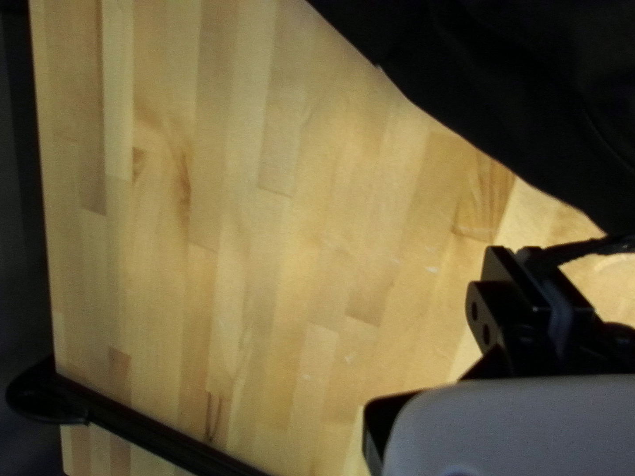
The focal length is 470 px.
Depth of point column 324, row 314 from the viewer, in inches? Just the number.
14.0

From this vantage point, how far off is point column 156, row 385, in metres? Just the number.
0.454

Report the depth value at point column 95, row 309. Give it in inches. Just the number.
17.9

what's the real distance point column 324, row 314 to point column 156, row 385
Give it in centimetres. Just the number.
20.9

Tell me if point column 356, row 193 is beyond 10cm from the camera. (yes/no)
Yes

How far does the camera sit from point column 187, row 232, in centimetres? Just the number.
38.3

